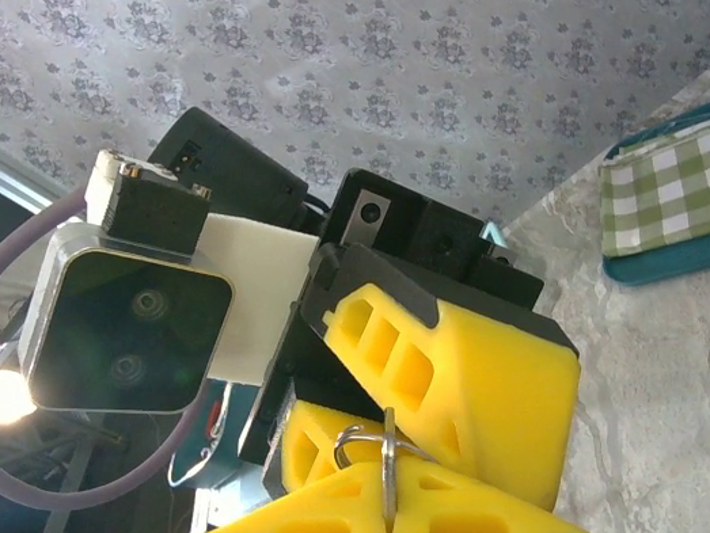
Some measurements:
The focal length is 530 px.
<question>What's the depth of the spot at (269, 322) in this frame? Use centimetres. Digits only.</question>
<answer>16.5</answer>
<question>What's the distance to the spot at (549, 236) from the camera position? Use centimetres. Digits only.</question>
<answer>66.2</answer>
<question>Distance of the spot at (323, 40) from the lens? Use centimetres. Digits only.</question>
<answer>63.6</answer>
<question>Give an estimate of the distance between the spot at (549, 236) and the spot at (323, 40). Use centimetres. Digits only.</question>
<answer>36.5</answer>
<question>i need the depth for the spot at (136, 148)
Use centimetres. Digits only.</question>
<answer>69.9</answer>
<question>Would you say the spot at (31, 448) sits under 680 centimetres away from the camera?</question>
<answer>yes</answer>
